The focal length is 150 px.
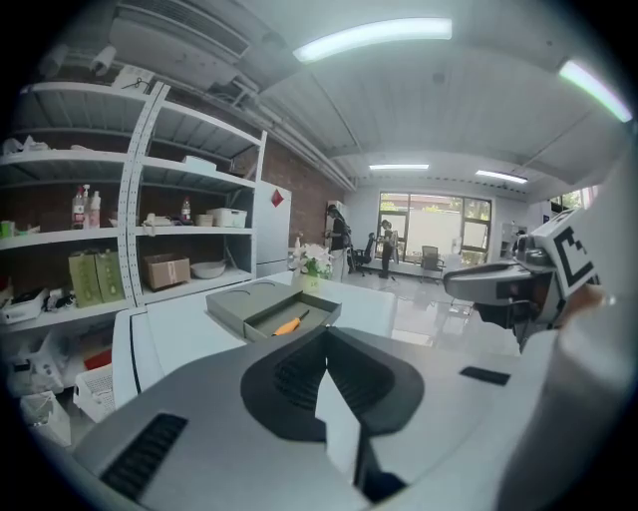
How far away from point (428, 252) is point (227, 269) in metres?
4.505

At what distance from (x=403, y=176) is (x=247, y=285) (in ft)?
15.962

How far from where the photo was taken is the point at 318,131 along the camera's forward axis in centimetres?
228.7

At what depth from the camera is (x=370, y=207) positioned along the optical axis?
452.0cm

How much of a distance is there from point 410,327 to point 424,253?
2.709 meters

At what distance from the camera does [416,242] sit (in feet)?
13.273

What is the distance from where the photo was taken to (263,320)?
1.176ft

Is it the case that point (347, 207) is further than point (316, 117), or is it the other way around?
point (347, 207)

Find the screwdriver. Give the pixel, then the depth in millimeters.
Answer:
(289, 325), 322 millimeters

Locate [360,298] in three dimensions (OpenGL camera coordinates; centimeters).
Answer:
(15.4, -17.2, -56.6)

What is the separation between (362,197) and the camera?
15.046ft

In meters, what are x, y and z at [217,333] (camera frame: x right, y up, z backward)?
(-0.237, -0.181, -0.282)

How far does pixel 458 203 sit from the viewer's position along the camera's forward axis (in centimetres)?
330.5

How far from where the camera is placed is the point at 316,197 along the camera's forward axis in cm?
332.3

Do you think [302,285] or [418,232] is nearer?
[302,285]

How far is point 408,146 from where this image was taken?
7.103ft

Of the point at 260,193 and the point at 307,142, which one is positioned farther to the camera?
the point at 307,142

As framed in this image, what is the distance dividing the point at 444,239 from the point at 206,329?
5.153 meters
